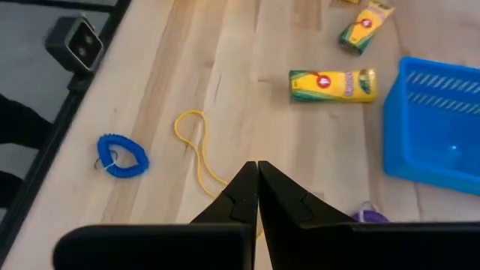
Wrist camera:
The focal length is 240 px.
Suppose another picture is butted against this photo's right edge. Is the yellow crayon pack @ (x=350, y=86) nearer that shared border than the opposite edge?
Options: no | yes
yes
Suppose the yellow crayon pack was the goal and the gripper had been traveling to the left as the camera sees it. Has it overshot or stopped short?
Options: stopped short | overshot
overshot
